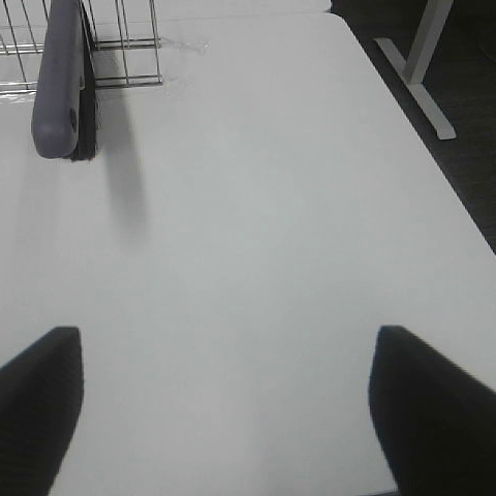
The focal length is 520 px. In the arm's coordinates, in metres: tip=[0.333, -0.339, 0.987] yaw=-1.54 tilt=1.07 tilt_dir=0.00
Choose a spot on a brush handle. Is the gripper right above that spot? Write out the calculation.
Brush handle: pixel (60, 78)
Where the gripper would land: below the picture
Gap right in the picture ≈ -0.108 m
Gap up in the picture ≈ 0.268 m
Picture right, in the arm's axes = (cos(yaw), sin(yaw)) = (cos(-1.54), sin(-1.54)) = (0.031, -1.000)
Picture up, in the arm's axes = (-sin(yaw), cos(yaw)) = (1.000, 0.031)
Move = gap right * picture right + gap up * picture up = -0.108 * (0.031, -1.000) + 0.268 * (1.000, 0.031) = (0.265, 0.116) m
New position = tip + move = (0.333, -0.339) + (0.265, 0.116) = (0.598, -0.223) m
Length of the move = sqrt(0.265^2 + 0.116^2) = 0.289 m
Lined up (within 0.02 m)? 0.289 >= 0.02, so no
